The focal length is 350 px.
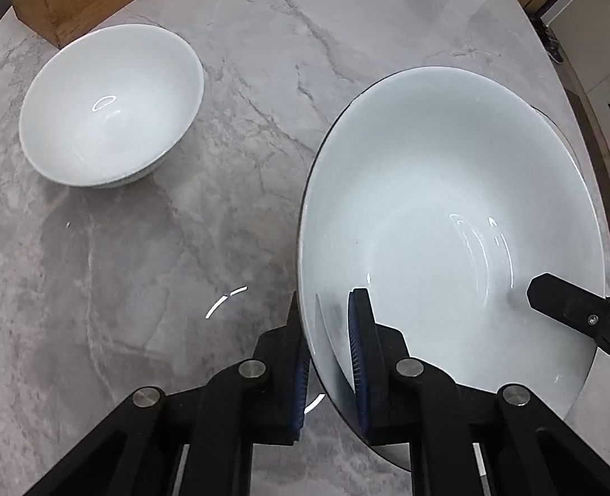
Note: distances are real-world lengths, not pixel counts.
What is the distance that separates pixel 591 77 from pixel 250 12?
11.181 ft

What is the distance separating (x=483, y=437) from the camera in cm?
6.3

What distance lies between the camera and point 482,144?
14.6 centimetres

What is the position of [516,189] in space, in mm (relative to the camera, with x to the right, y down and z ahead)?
(107, -28, 151)

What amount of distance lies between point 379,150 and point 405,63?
0.849 feet

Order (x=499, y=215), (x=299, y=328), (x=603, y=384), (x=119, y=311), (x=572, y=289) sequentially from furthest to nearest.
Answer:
(x=603, y=384)
(x=119, y=311)
(x=499, y=215)
(x=572, y=289)
(x=299, y=328)

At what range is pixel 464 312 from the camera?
155mm

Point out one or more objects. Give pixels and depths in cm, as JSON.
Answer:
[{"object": "deep plate", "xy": [447, 212], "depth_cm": 15.6}, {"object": "table", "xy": [116, 274], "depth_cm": 21.0}]

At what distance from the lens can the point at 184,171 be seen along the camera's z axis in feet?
0.781

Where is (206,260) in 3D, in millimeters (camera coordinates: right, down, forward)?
(-67, 9, 229)

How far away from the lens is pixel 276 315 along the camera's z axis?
23.2 cm

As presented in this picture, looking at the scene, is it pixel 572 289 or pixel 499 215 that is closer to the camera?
pixel 572 289

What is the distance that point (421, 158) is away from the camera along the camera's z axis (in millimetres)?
146

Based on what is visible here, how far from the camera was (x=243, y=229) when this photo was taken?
24.0cm

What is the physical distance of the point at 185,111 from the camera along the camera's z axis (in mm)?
184

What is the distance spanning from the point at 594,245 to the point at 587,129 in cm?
300.8

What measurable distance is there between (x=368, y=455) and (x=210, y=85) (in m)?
0.316
